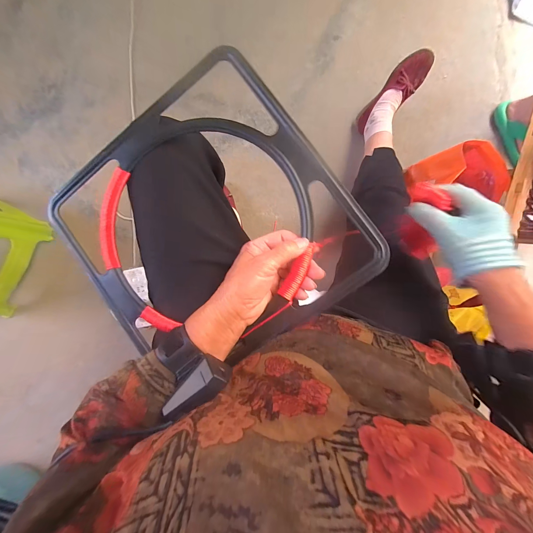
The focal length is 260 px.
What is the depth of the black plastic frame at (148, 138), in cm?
32.3
